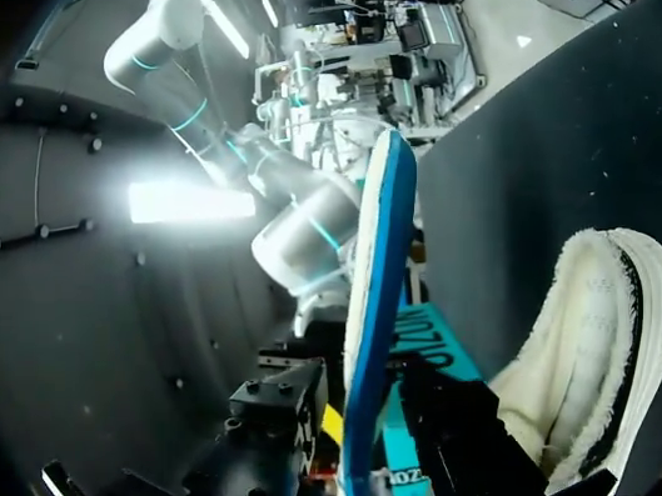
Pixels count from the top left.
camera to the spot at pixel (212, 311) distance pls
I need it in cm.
349.6
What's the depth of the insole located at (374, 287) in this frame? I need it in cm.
7.0
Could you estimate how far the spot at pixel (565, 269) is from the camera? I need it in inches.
3.7
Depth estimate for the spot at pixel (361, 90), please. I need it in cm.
332.5
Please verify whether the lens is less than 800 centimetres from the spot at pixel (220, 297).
Yep
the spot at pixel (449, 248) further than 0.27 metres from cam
Yep
